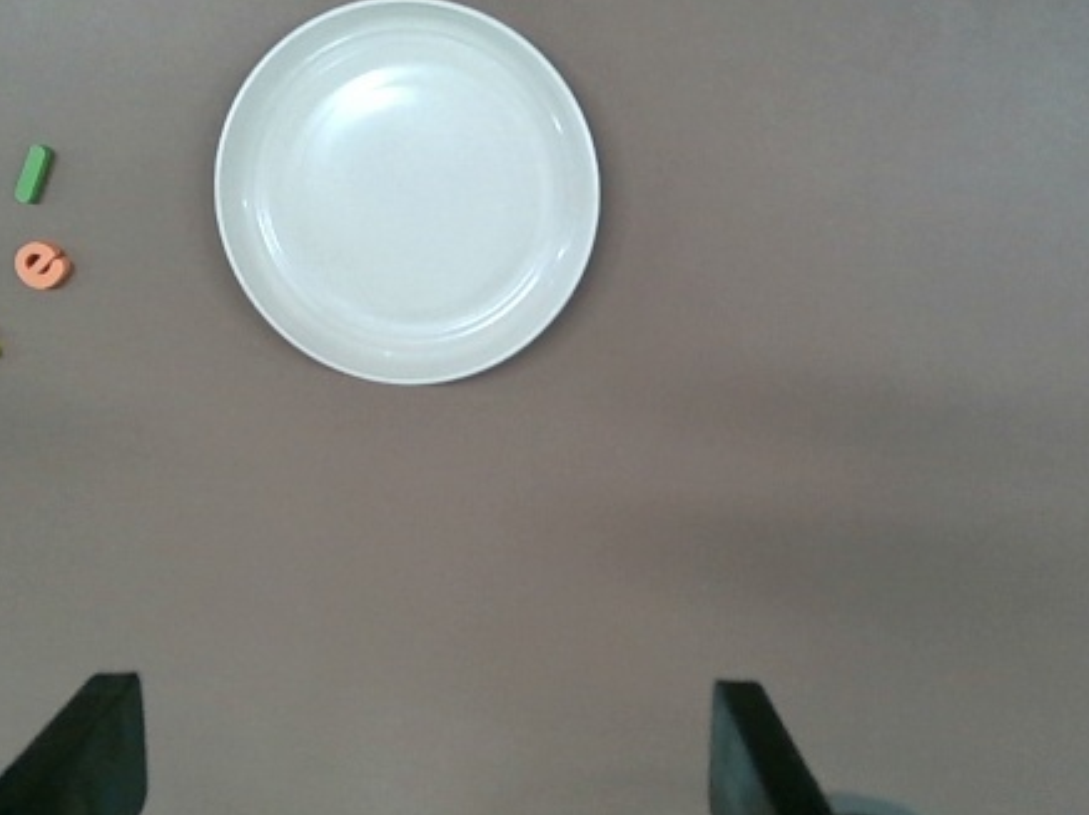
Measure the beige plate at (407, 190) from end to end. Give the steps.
True size ≈ 19.9 cm
Opposite edges: (269, 52), (544, 327)
Size in the image = √((544 − 269)² + (327 − 52)²) = 389 px
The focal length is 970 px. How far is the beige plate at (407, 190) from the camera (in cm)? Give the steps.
Depth = focal length × true size / size in the image = 970 × 19.9 / 389 = 49.6 cm
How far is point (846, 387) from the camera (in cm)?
54.0
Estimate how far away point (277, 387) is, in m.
0.545
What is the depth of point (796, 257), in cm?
52.6
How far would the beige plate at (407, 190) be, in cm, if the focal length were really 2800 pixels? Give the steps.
Depth = focal length × true size / size in the image = 2800 × 19.9 / 389 = 143.2 cm
